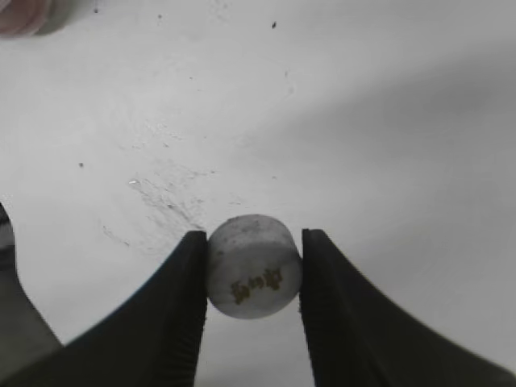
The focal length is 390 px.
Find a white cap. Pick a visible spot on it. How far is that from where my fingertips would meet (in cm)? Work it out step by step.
Where the fingertips would meet: pixel (256, 261), depth ≈ 12.1 cm
White cap: pixel (252, 266), depth ≈ 10.8 cm
Ahead = object depth - fingertip depth = 10.8 - 12.1 = -1.3 cm
Right of the fingertips ≈ -0.1 cm
Down from the fingertips ≈ -0.1 cm
Total distance = √(ahead² + right² + down²) = √((-1.3)² + (-0.1)² + (-0.1)²) = 1.3 cm
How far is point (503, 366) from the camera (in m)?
0.279
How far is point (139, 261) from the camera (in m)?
0.280
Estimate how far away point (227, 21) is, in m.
0.232
